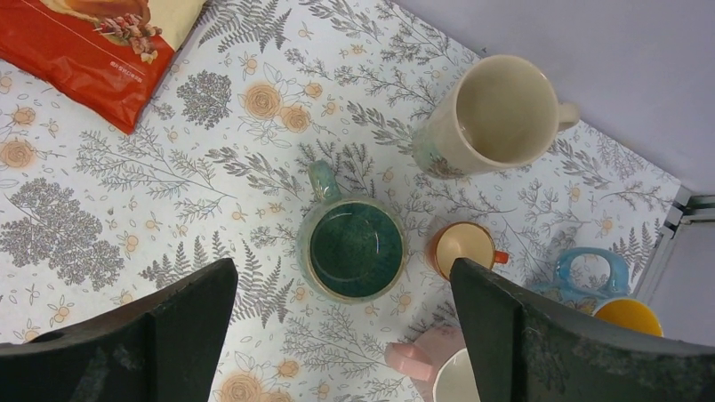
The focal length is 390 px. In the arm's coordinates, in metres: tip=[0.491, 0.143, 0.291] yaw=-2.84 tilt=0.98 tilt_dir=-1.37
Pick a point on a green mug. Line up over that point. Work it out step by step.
Green mug: pixel (357, 250)
Where the gripper would land: (313, 259)
Error right in the image ≈ 0.051 m
Error up in the image ≈ 0.008 m
Image right, in the arm's axes = (cos(yaw), sin(yaw)) = (cos(-2.84), sin(-2.84)) = (-0.955, -0.297)
Image up, in the arm's axes = (-sin(yaw), cos(yaw)) = (0.297, -0.955)
Move = error right × image right + error up × image up = 0.051 × (-0.955, -0.297) + 0.008 × (0.297, -0.955) = (-0.046, -0.023) m
Target = tip + move = (0.491, 0.143) + (-0.046, -0.023) = (0.445, 0.120) m
Length of the move = √((-0.046)² + (-0.023)²) = 0.051 m
Lined up before the move (within 0.02 m)? 0.051 ≥ 0.02, so no
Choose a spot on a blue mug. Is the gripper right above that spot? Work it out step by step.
Blue mug: pixel (617, 274)
Where the gripper would land: (313, 259)
Error right in the image ≈ 0.287 m
Error up in the image ≈ -0.017 m
Image right, in the arm's axes = (cos(yaw), sin(yaw)) = (cos(-2.84), sin(-2.84)) = (-0.955, -0.297)
Image up, in the arm's axes = (-sin(yaw), cos(yaw)) = (0.297, -0.955)
Move = error right × image right + error up × image up = 0.287 × (-0.955, -0.297) + (-0.017) × (0.297, -0.955) = (-0.279, -0.069) m
Target = tip + move = (0.491, 0.143) + (-0.279, -0.069) = (0.212, 0.074) m
Length of the move = √((-0.279)² + (-0.069)²) = 0.287 m
Lined up (within 0.02 m)? 0.287 ≥ 0.02, so no
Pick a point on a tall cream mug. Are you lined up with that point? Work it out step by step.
Tall cream mug: pixel (498, 110)
Where the gripper would land: (313, 259)
Error right in the image ≈ 0.178 m
Error up in the image ≈ 0.141 m
Image right, in the arm's axes = (cos(yaw), sin(yaw)) = (cos(-2.84), sin(-2.84)) = (-0.955, -0.297)
Image up, in the arm's axes = (-sin(yaw), cos(yaw)) = (0.297, -0.955)
Move = error right × image right + error up × image up = 0.178 × (-0.955, -0.297) + 0.141 × (0.297, -0.955) = (-0.128, -0.188) m
Target = tip + move = (0.491, 0.143) + (-0.128, -0.188) = (0.363, -0.045) m
Length of the move = √((-0.128)² + (-0.188)²) = 0.227 m
Lined up (within 0.02 m)? 0.227 ≥ 0.02, so no
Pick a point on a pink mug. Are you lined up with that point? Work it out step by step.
Pink mug: pixel (449, 383)
Where the gripper would land: (313, 259)
Error right in the image ≈ 0.113 m
Error up in the image ≈ -0.105 m
Image right, in the arm's axes = (cos(yaw), sin(yaw)) = (cos(-2.84), sin(-2.84)) = (-0.955, -0.297)
Image up, in the arm's axes = (-sin(yaw), cos(yaw)) = (0.297, -0.955)
Move = error right × image right + error up × image up = 0.113 × (-0.955, -0.297) + (-0.105) × (0.297, -0.955) = (-0.139, 0.067) m
Target = tip + move = (0.491, 0.143) + (-0.139, 0.067) = (0.352, 0.210) m
Length of the move = √((-0.139)² + 0.067²) = 0.154 m
Lined up (within 0.02 m)? 0.154 ≥ 0.02, so no
